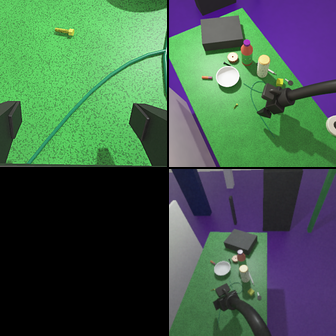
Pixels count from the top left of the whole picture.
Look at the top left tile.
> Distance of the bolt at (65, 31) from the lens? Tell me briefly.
Approximately 18.5 centimetres.
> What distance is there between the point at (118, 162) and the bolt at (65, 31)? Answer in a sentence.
It's about 15.4 centimetres.
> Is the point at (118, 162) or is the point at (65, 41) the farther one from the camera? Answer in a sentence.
That would be the point at (65, 41).
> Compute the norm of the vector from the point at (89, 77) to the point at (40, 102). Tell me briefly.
Somewhere around 6.4 centimetres.
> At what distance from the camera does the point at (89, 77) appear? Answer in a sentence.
I'd say 16.8 centimetres.
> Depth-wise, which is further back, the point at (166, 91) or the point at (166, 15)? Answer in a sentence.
The point at (166, 15) is more distant.
